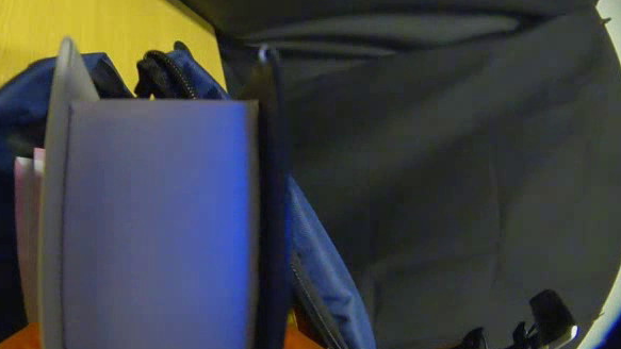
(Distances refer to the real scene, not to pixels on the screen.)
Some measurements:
| Euclidean distance the spot at column 202, row 267 to the spot at column 175, row 106 | 0.042 metres |
| true distance the spot at column 108, row 270 to the spot at column 88, row 308 | 0.011 metres |
| viewer distance to the spot at column 88, row 308 | 0.057 metres |
